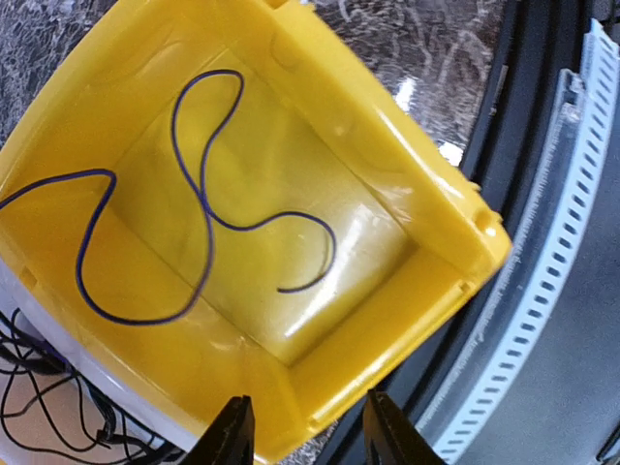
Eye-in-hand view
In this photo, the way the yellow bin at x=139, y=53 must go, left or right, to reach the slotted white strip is right.
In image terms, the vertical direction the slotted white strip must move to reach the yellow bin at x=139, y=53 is up.
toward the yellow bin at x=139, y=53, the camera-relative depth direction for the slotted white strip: closer
